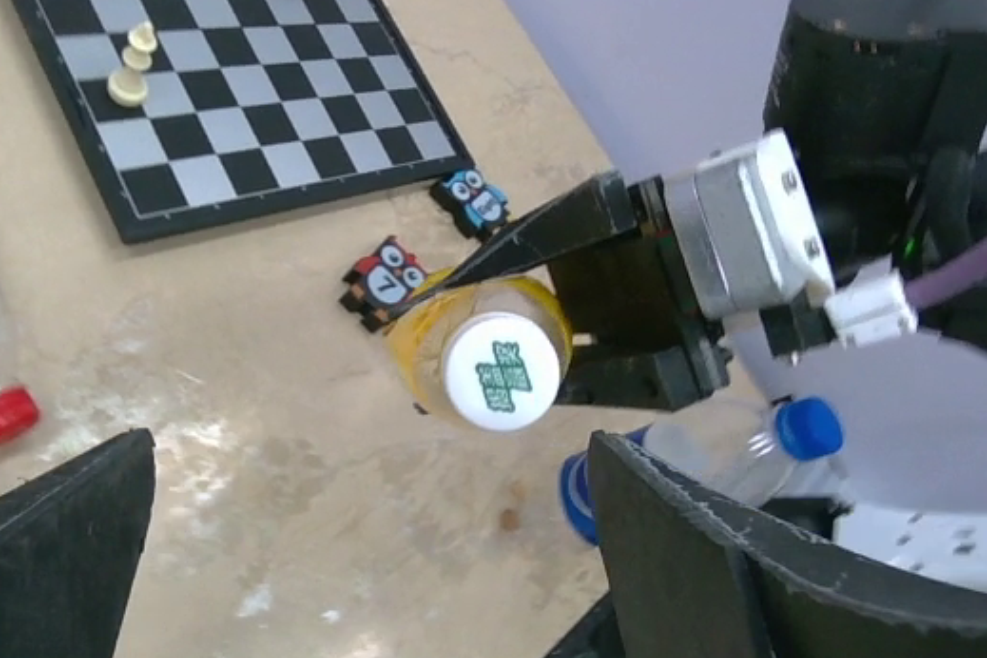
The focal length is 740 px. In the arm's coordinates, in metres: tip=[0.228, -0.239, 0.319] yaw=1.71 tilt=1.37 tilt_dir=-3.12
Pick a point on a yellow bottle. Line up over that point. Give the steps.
Yellow bottle: at (480, 350)
Spot straight below the gripper: (94, 618)
Gap right in the image ≈ 0.035 m
Gap up in the image ≈ 0.033 m
Image right, in the arm's axes = (cos(yaw), sin(yaw)) = (cos(1.71), sin(1.71)) = (-0.139, 0.990)
Image up, in the arm's axes = (-sin(yaw), cos(yaw)) = (-0.990, -0.139)
Move = gap right × image right + gap up × image up = 0.035 × (-0.139, 0.990) + 0.033 × (-0.990, -0.139) = (-0.038, 0.030) m
Target = tip + move = (0.228, -0.239) + (-0.038, 0.030) = (0.190, -0.209) m
Distance to move = √((-0.038)² + 0.030²) = 0.048 m
Lined up to begin with (within 0.02 m)? 0.048 ≥ 0.02, so no
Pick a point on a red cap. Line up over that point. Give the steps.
Red cap: at (6, 413)
Spot straight below the gripper: (94, 618)
Gap right in the image ≈ -0.064 m
Gap up in the image ≈ 0.086 m
Image right, in the arm's axes = (cos(yaw), sin(yaw)) = (cos(1.71), sin(1.71)) = (-0.139, 0.990)
Image up, in the arm's axes = (-sin(yaw), cos(yaw)) = (-0.990, -0.139)
Move = gap right × image right + gap up × image up = -0.064 × (-0.139, 0.990) + 0.086 × (-0.990, -0.139) = (-0.076, -0.075) m
Target = tip + move = (0.228, -0.239) + (-0.076, -0.075) = (0.152, -0.314) m
Distance to move = √((-0.076)² + (-0.075)²) = 0.107 m
Lined up to begin with (within 0.02 m)? 0.107 ≥ 0.02, so no
